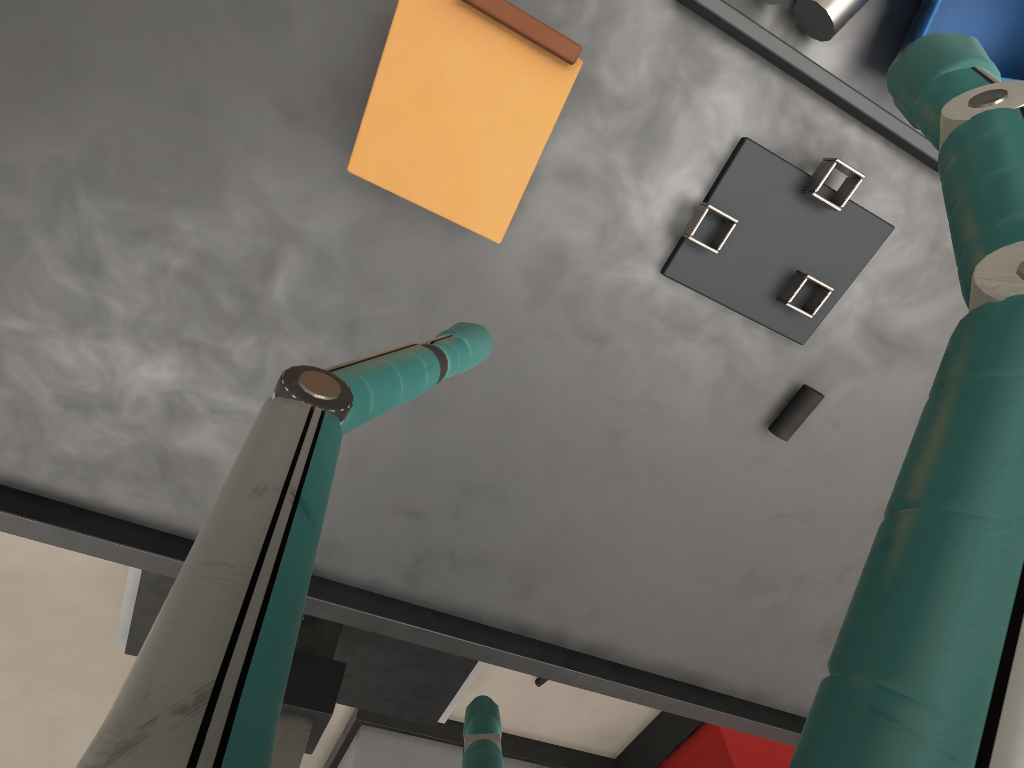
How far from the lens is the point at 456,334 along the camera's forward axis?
0.160m

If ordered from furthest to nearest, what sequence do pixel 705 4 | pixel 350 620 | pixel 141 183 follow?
pixel 350 620, pixel 141 183, pixel 705 4

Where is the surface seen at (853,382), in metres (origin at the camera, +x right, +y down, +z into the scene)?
(0.343, -0.002, 0.495)

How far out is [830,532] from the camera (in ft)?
1.918

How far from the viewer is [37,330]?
1.447 feet

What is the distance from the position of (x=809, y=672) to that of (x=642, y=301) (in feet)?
2.060

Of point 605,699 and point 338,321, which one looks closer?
point 338,321

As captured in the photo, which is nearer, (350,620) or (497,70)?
(497,70)

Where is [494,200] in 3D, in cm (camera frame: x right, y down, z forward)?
(-1.2, -12.3, 32.9)

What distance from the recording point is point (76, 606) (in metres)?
1.639

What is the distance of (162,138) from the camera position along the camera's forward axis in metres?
0.378

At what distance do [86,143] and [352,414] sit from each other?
1.459 ft

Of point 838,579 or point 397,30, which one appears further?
point 838,579

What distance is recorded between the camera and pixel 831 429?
1.704 feet

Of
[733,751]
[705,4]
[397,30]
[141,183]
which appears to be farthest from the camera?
[733,751]

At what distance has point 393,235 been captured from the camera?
41.6 cm

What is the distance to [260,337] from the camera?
0.451 meters

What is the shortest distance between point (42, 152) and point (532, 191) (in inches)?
14.93

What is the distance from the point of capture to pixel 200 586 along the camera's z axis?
0.183 feet

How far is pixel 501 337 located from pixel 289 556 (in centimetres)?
40.2

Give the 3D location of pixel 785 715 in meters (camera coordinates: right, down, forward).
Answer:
(0.409, 0.496, 0.737)

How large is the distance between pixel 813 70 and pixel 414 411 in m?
0.428

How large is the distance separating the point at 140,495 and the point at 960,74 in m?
0.671
